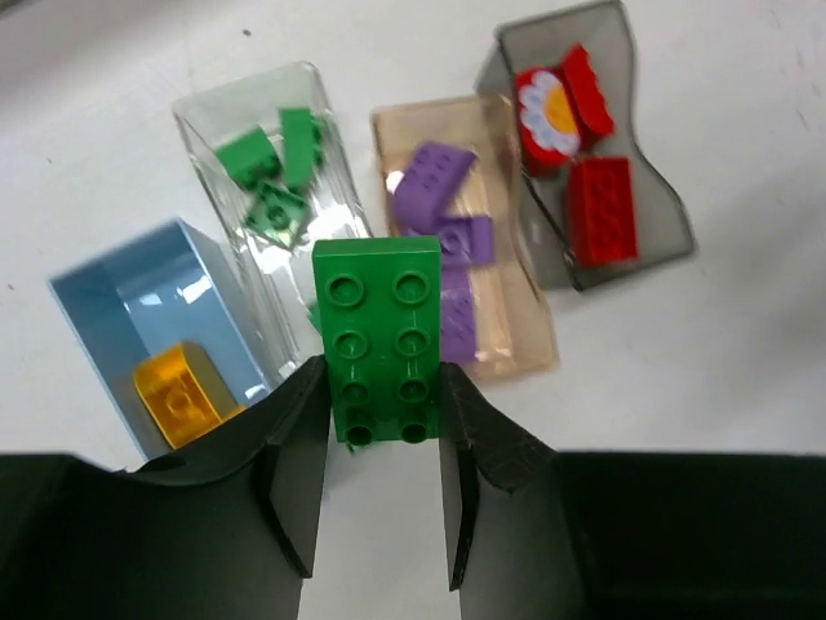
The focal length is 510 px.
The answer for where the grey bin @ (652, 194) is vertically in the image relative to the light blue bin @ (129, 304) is up.
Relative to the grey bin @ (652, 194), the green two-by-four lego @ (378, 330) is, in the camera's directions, 16.3 centimeters to the left, 7.9 centimeters down and 18.3 centimeters back.
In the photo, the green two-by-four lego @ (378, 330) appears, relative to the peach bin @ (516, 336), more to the left.
